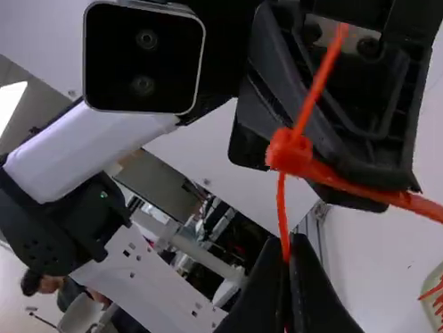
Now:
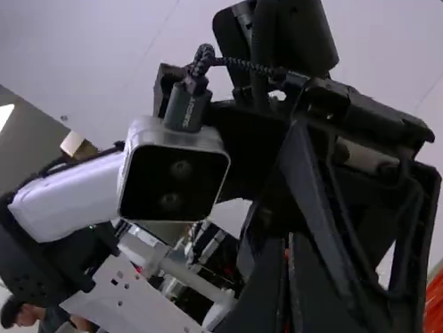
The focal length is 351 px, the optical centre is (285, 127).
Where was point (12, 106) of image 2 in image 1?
[25, 84]
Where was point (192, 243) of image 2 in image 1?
[202, 220]
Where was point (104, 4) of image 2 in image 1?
out of view
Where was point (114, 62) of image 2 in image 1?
hidden
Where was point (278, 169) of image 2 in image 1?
moved
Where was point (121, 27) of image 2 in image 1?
out of view
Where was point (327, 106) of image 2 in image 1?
moved
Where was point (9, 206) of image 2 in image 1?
moved
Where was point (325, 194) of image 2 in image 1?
moved
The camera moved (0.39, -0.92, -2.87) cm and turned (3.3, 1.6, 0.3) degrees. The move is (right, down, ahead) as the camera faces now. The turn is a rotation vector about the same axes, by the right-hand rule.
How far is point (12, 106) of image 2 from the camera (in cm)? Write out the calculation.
In image 1: (25, 84)
Lens distortion: too large to triangulate
Estimated depth ≈ 286.0 cm
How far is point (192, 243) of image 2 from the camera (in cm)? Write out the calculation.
In image 1: (202, 220)
Lens distortion: small
Corrected for the turn = (202, 220) rotated by (-3.3, -1.6, -0.3) degrees = (191, 243)
Shift in x = 191 - 192 = -1 px, too small to triangulate
Estimated depth ≈ 204.1 cm
